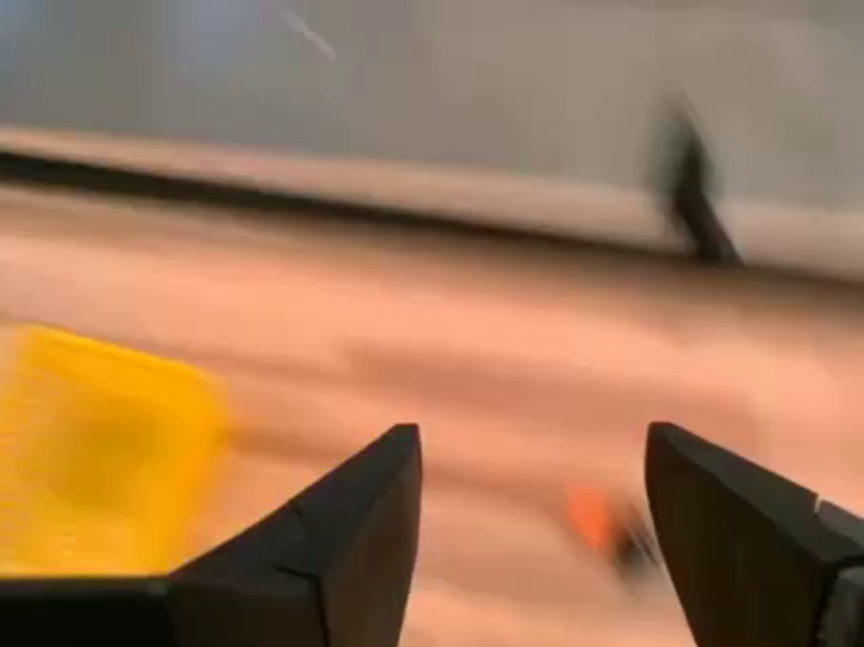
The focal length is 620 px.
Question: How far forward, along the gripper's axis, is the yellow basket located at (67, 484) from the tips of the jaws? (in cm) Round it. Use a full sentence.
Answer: The yellow basket located at (67, 484) lies ahead of the gripper tips, along the gripper axis, by 19 cm.

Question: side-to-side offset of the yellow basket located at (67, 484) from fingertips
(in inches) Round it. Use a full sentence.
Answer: Lining my fingers up with the yellow basket located at (67, 484) takes a sideways move of 9 in to the left.

